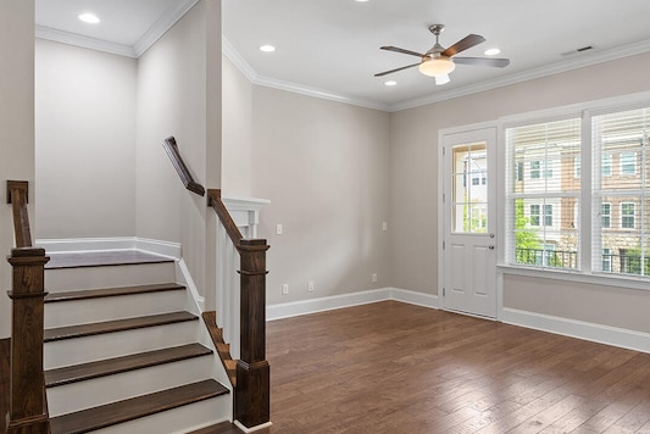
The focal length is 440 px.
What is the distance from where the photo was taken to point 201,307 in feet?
10.5

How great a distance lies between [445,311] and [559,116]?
276 centimetres

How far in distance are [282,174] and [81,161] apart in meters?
2.17

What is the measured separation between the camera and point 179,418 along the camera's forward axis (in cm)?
258

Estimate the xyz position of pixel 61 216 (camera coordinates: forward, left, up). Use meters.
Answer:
(4.31, 2.51, 0.00)

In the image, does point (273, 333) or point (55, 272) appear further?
point (273, 333)

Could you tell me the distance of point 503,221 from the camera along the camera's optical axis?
5250 millimetres

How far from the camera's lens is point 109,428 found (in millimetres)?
2339

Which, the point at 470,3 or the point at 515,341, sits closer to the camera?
the point at 470,3

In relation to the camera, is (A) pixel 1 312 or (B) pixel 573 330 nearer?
(A) pixel 1 312

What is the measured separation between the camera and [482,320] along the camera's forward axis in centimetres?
534

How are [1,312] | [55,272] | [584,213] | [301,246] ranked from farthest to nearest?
[301,246] > [584,213] > [55,272] > [1,312]

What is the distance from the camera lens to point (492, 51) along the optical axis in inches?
176

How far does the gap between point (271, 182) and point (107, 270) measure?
8.01 ft

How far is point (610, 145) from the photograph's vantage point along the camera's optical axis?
4.40m

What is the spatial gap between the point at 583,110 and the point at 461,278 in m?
2.41

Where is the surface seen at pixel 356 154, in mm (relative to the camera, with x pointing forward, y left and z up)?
(6319, -457, 897)

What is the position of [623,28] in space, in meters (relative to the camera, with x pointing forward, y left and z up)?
(3.84, -2.64, 1.66)

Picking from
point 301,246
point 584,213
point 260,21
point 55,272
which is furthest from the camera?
point 301,246

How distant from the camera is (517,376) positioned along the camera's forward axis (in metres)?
3.51

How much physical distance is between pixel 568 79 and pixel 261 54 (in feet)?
10.8

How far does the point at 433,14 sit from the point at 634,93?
2221 mm

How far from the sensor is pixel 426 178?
6.19 meters
